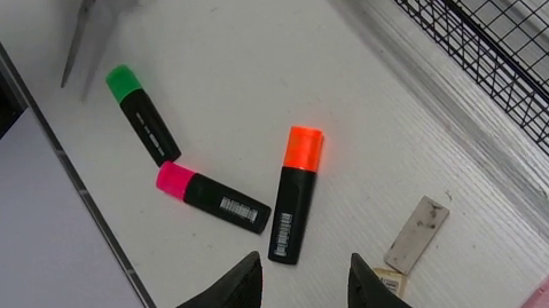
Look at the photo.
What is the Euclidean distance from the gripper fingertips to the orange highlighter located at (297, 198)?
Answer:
approx. 193 millimeters
